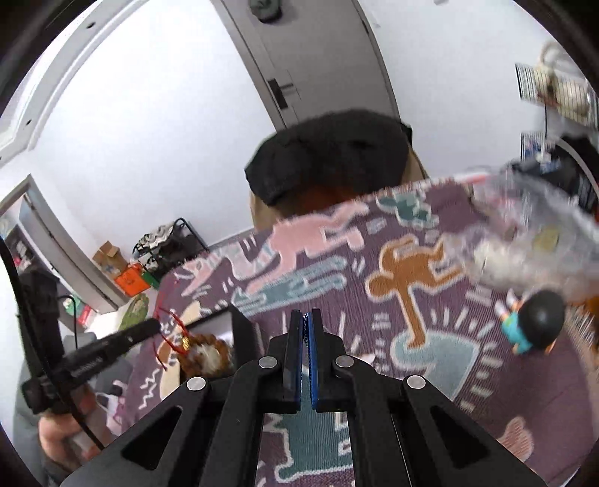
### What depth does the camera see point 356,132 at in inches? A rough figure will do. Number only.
21

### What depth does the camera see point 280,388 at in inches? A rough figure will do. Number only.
3

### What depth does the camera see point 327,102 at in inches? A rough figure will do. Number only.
51

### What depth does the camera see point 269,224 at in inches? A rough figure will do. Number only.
25

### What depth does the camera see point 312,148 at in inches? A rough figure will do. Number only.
23

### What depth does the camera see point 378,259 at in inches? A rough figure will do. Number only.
14

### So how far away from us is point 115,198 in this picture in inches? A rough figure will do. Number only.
61

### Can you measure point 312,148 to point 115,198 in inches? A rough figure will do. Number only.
79

